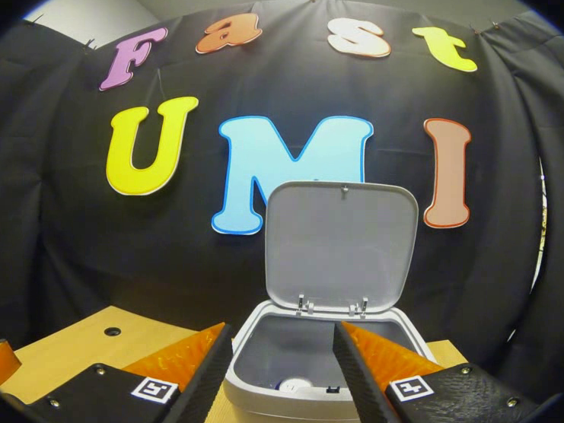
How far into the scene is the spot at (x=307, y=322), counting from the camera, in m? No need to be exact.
Maybe 0.31 metres.
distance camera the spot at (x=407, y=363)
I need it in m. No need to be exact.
That's 0.08 metres.
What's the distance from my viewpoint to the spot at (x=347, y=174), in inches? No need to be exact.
Looks like 19 inches.
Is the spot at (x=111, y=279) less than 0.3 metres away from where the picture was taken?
no
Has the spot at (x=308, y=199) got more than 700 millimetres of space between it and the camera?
no
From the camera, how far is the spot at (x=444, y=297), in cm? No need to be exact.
Close to 51 centimetres.
